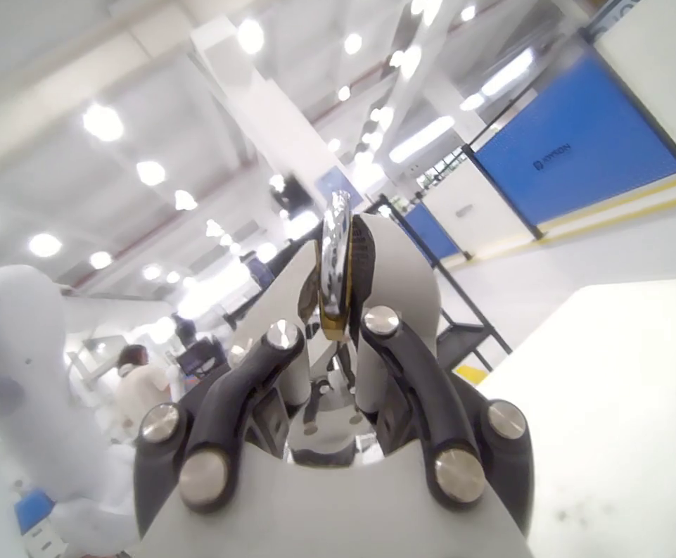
The camera sees the padlock near x=333, y=271 at a depth of 0.3 ft.
For the point at x=166, y=291 versus the point at x=222, y=65, closer to the camera is the point at x=222, y=65.
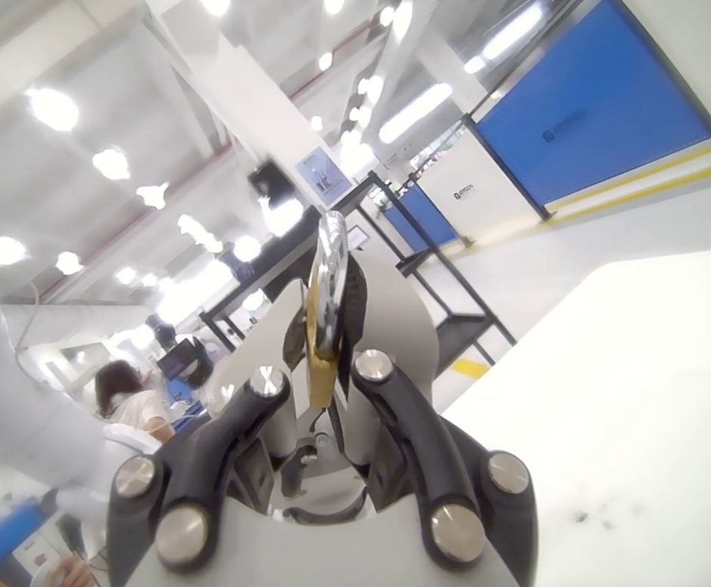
The camera sees the lock near x=322, y=366 at a depth of 0.4 ft.
For the point at x=29, y=109 versus the silver shackle near x=334, y=260, closer to the camera is the silver shackle near x=334, y=260.
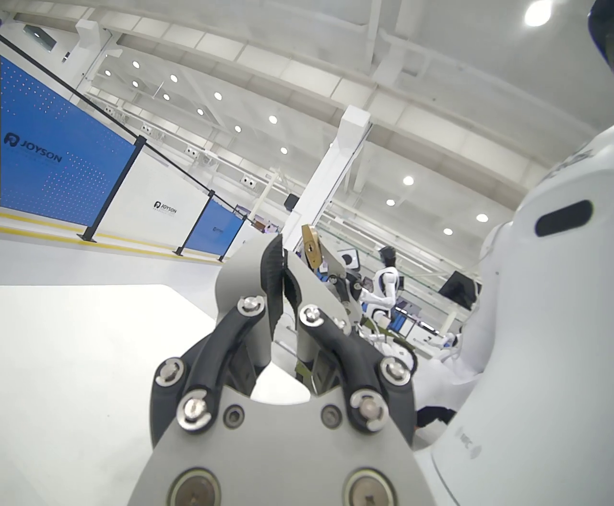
The camera sees the padlock near x=312, y=250 at a depth of 0.8 ft.
For the point at x=295, y=105 versus the point at x=112, y=396, closer to the camera is the point at x=112, y=396.
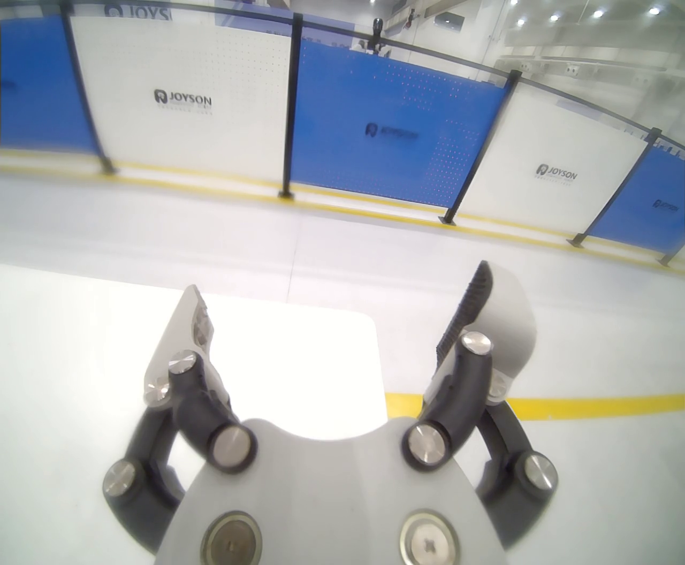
The camera sees the perforated white panel near x=185, y=101 at a depth of 5.5 ft.
For the point at x=169, y=226 versus the perforated blue panel near x=392, y=128, closer to the camera is the point at x=169, y=226.
